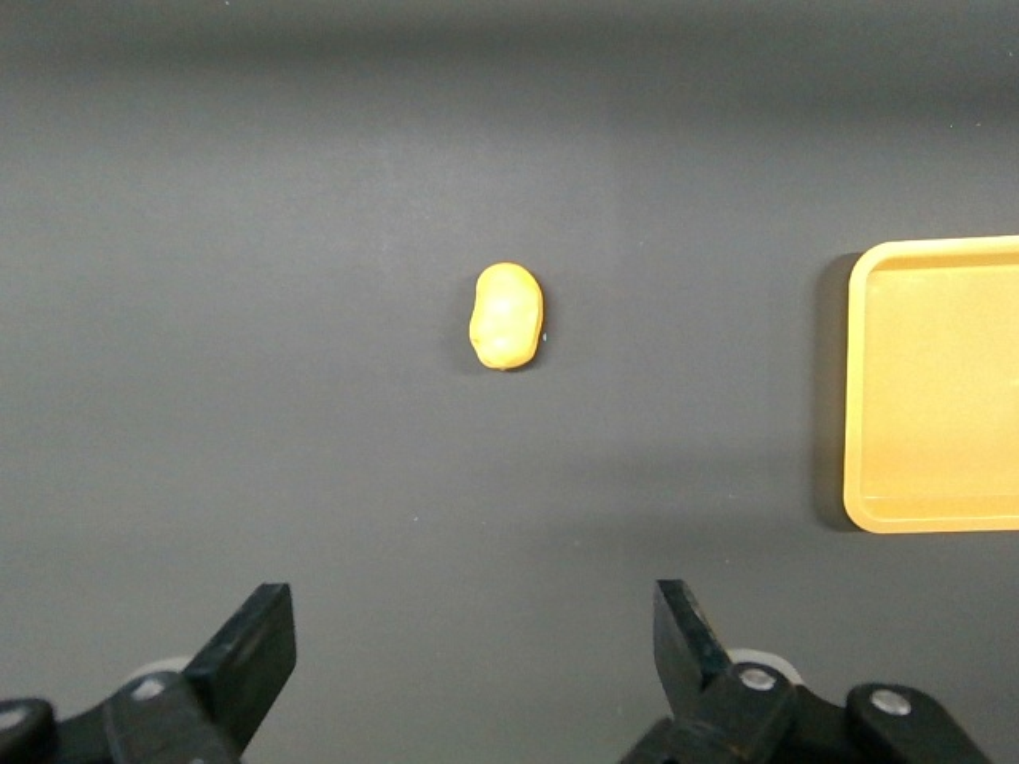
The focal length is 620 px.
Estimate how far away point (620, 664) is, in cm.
61.6
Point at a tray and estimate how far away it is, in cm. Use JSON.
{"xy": [932, 354], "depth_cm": 56.1}
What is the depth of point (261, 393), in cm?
59.9
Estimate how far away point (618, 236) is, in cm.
56.4
